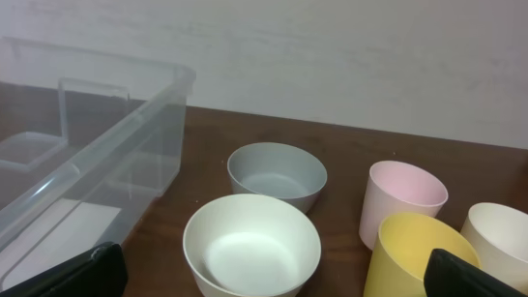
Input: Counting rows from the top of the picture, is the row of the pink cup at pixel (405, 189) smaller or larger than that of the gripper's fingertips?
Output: The row number is smaller for the pink cup at pixel (405, 189).
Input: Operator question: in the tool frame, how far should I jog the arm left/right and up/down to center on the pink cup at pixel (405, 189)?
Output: Shift 14.9 cm right and 10.6 cm down.
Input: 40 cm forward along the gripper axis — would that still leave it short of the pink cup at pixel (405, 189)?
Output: No.
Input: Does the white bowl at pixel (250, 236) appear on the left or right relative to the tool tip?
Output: Left for the white bowl at pixel (250, 236).
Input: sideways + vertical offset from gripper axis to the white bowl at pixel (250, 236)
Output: Go 2.1 cm left and 13.4 cm down.
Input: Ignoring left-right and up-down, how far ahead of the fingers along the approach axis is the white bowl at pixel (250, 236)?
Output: It's 18.5 cm.
